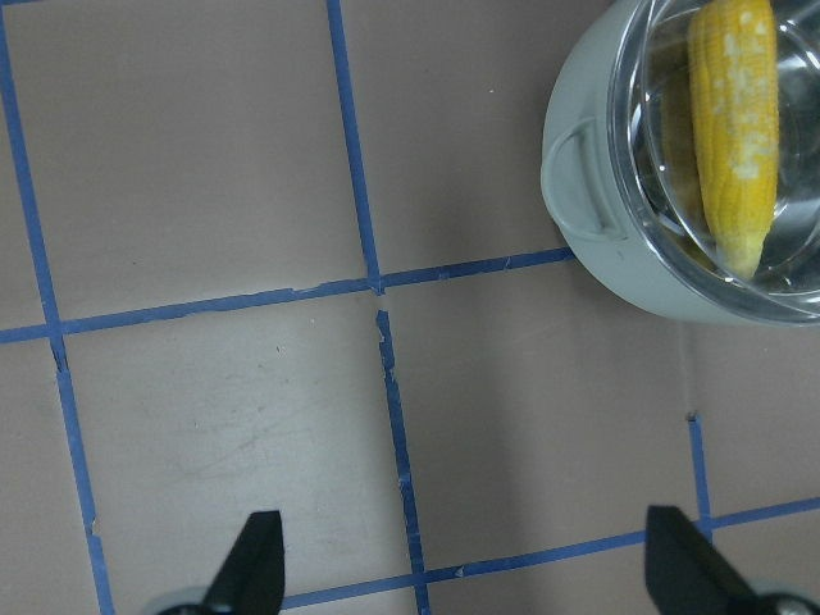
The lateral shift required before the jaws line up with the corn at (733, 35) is 0.184 meters right.
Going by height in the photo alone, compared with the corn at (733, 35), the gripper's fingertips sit lower.
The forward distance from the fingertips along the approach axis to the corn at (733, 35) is 0.232 meters.
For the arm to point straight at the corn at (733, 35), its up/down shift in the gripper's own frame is 0.203 meters up.
